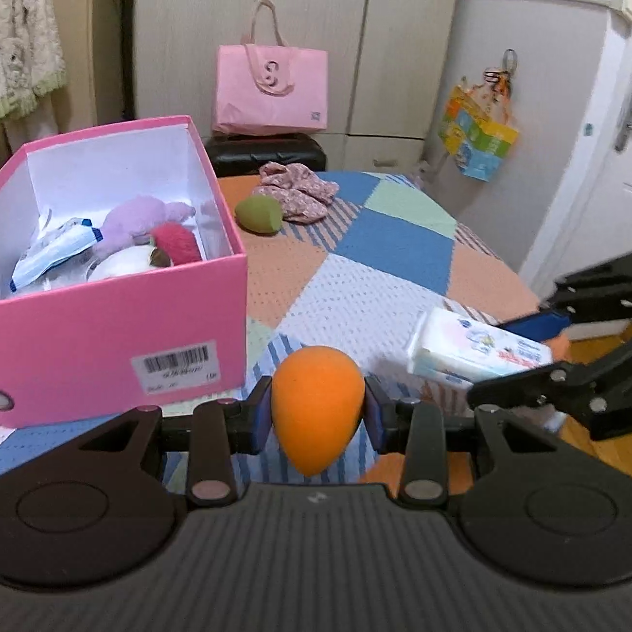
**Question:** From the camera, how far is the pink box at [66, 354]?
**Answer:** 155 millimetres

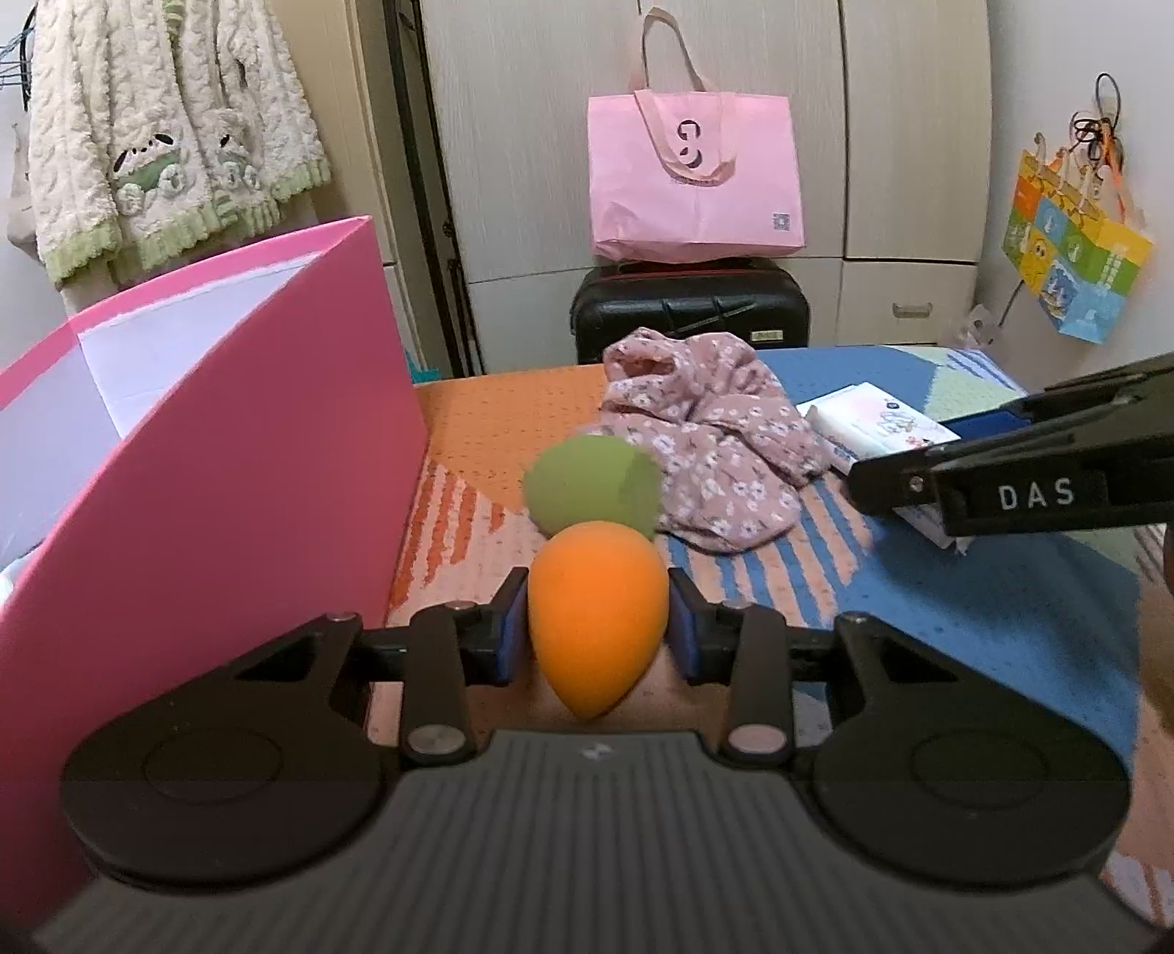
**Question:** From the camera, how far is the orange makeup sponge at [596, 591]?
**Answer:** 124 millimetres

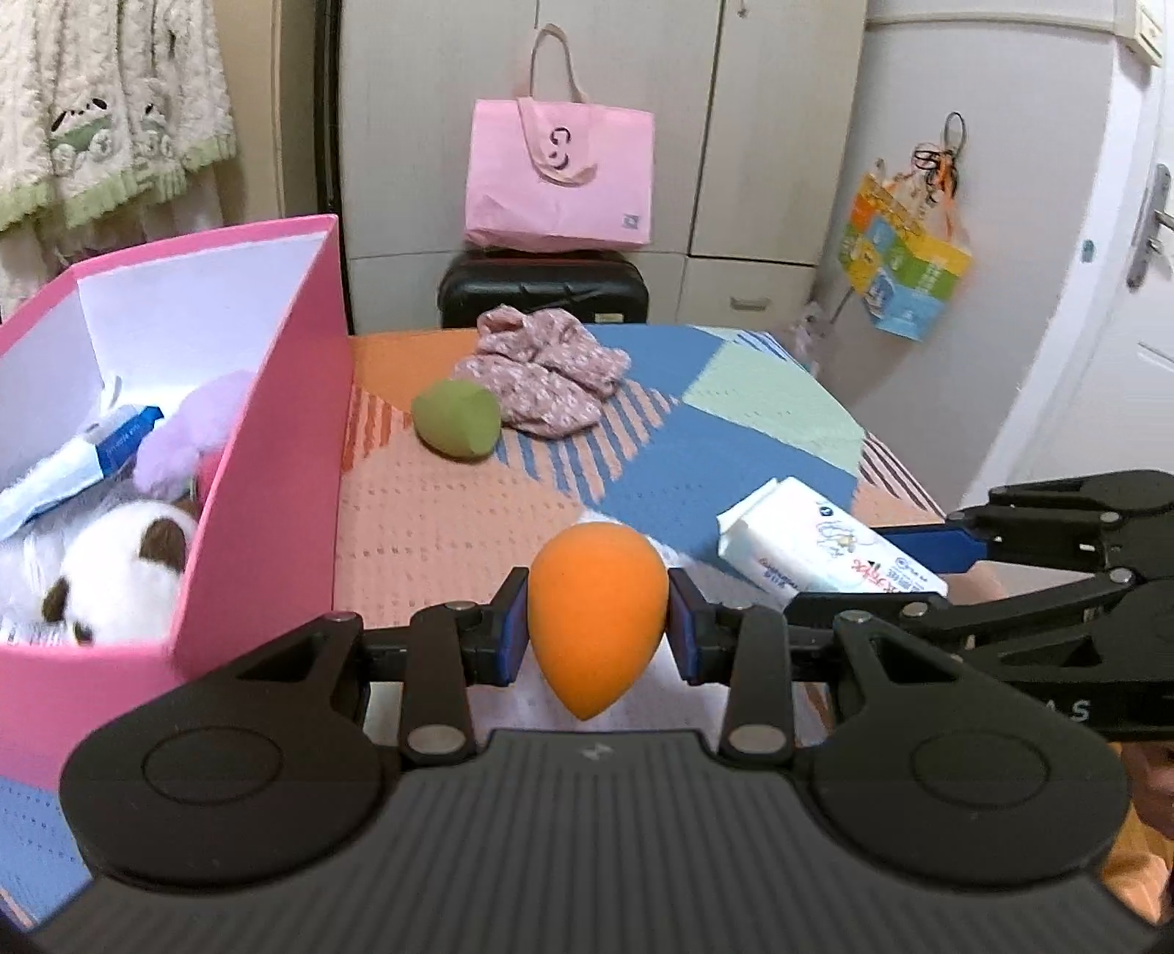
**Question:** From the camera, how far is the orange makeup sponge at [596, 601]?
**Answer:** 123 millimetres

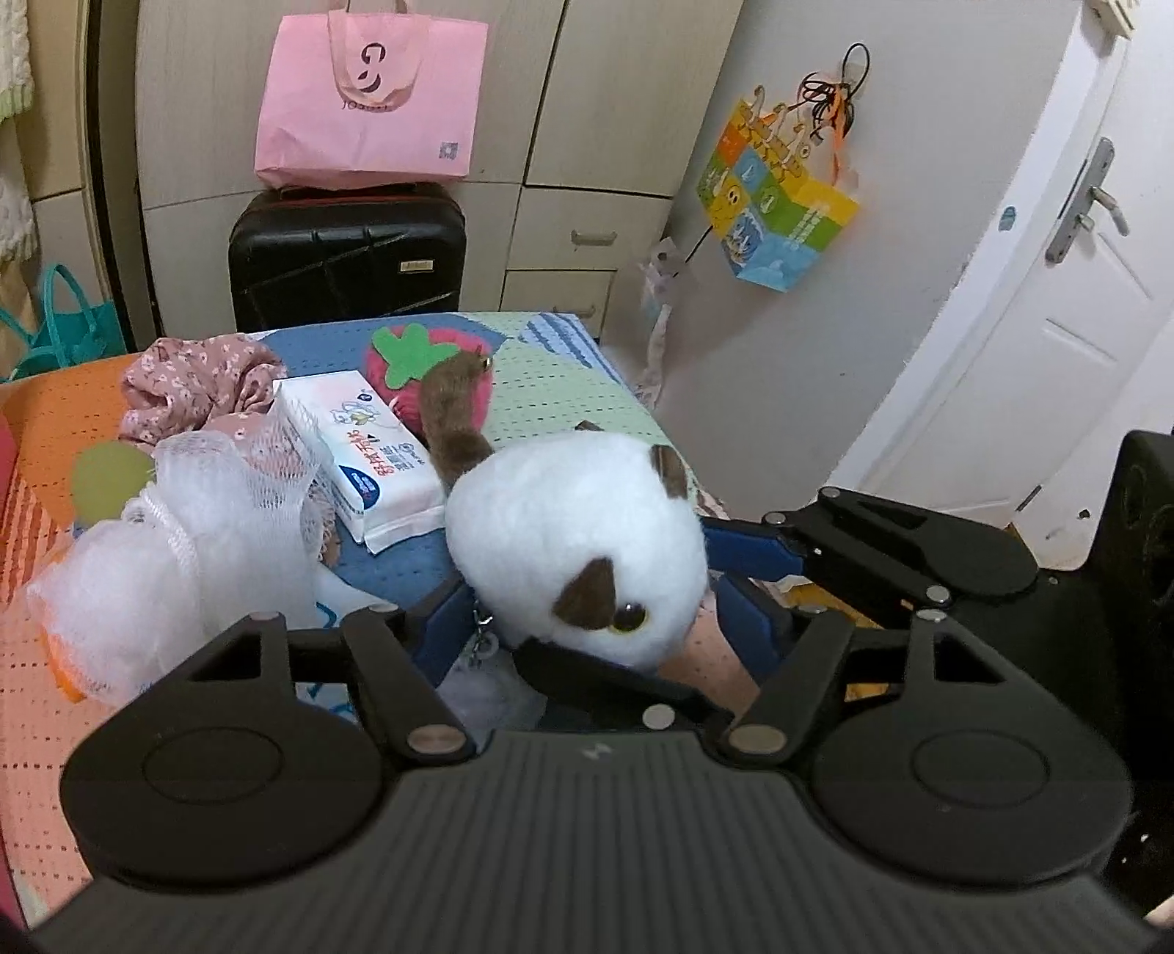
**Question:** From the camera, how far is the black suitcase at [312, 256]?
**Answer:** 641 millimetres

